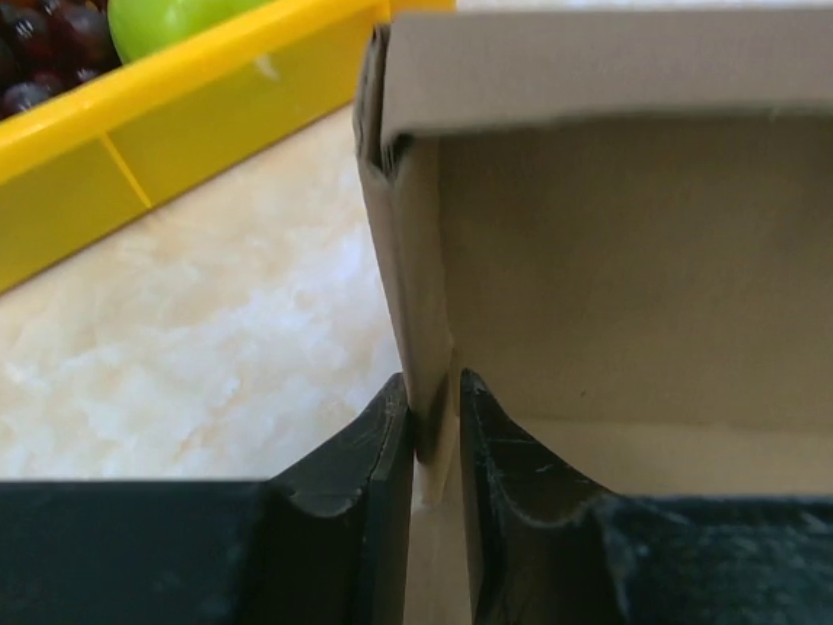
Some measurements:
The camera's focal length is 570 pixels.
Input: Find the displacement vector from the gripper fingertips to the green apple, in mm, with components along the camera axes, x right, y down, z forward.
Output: (-102, -135, 60)
